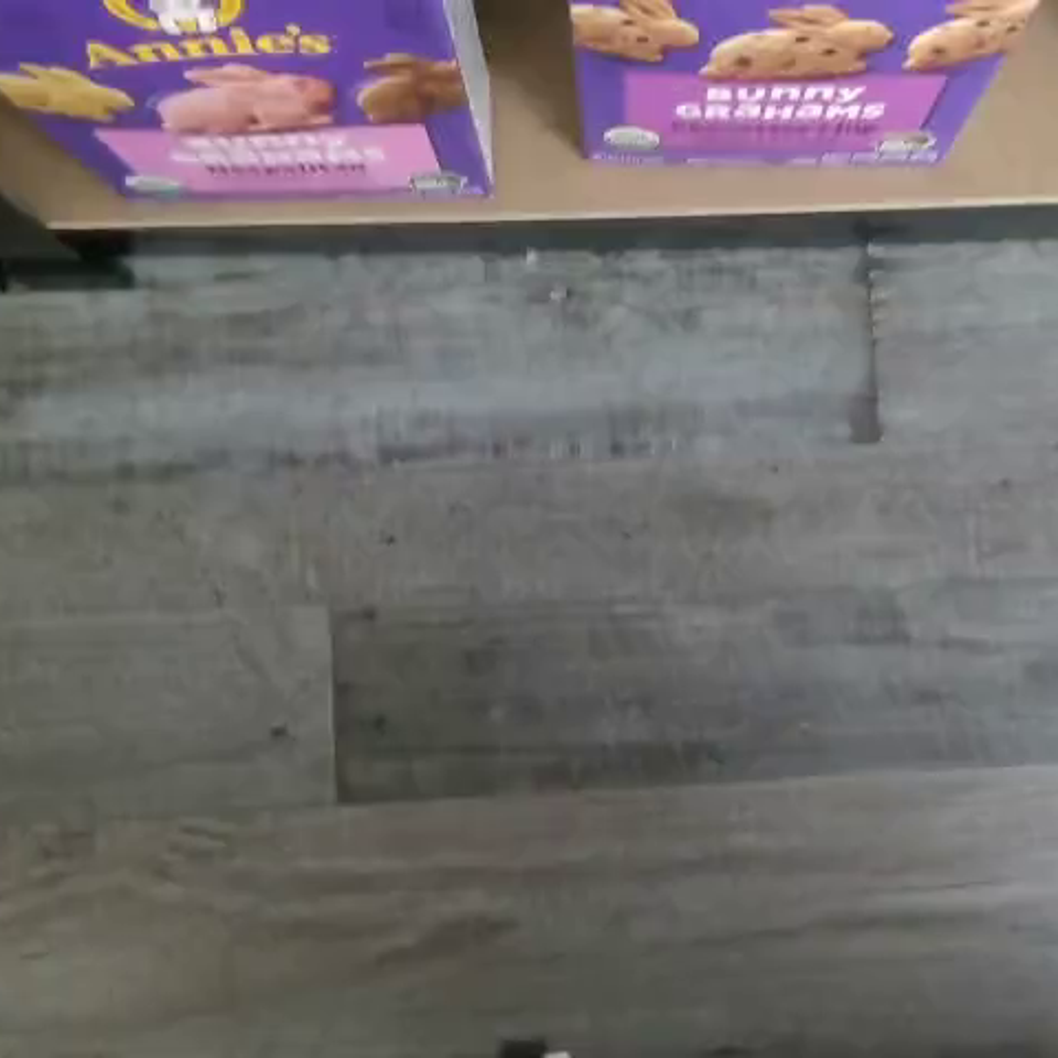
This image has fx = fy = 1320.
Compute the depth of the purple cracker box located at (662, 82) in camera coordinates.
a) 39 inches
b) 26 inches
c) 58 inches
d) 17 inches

d

